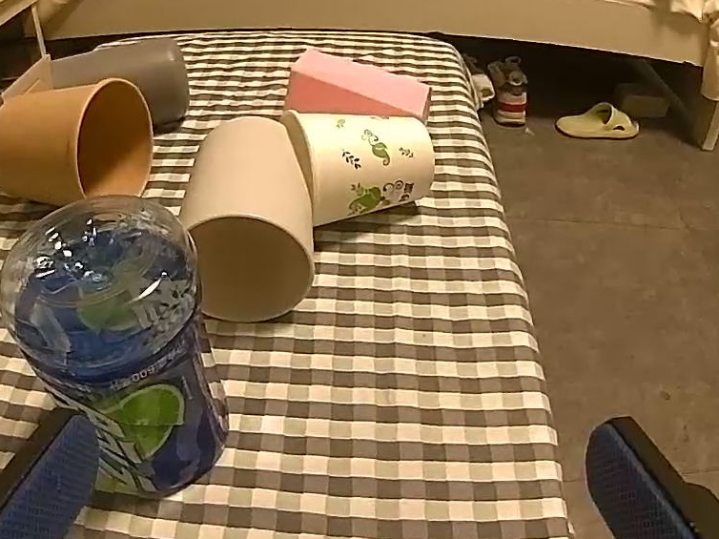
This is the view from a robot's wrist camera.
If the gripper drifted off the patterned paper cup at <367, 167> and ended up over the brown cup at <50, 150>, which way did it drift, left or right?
left
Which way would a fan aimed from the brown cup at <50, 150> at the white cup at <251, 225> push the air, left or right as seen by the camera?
right
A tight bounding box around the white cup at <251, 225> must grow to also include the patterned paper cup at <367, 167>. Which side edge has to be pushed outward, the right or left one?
right
